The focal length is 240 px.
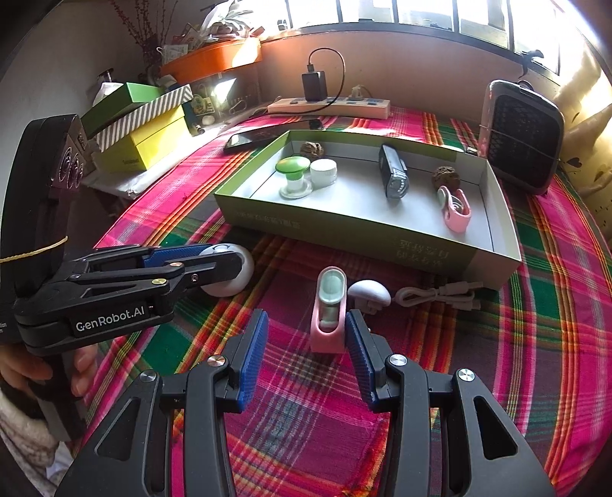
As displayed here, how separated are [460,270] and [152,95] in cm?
57.4

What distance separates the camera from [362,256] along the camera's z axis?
169 mm

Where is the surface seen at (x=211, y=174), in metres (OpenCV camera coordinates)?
(-0.129, -0.115, 0.296)

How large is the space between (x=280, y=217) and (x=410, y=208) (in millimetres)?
117

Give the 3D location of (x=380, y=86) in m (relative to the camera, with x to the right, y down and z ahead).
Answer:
(0.182, -0.407, 0.436)

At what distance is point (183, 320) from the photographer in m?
0.15

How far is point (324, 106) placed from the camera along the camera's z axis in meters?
0.39

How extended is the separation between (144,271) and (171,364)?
0.244 ft

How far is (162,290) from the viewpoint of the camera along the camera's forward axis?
88mm

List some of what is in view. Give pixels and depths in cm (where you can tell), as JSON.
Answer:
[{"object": "white cable", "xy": [440, 294]}, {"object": "small heater", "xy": [520, 138]}, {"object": "green-sided box", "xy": [344, 226], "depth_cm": 15.2}]

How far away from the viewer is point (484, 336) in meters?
0.11

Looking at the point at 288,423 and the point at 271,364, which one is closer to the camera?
the point at 288,423

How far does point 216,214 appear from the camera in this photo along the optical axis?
23.2 centimetres

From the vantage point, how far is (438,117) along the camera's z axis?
382 millimetres

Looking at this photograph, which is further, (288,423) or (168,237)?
(168,237)

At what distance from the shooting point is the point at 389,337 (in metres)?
0.13

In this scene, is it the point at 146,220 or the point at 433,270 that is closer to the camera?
the point at 433,270

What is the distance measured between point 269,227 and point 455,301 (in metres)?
0.15
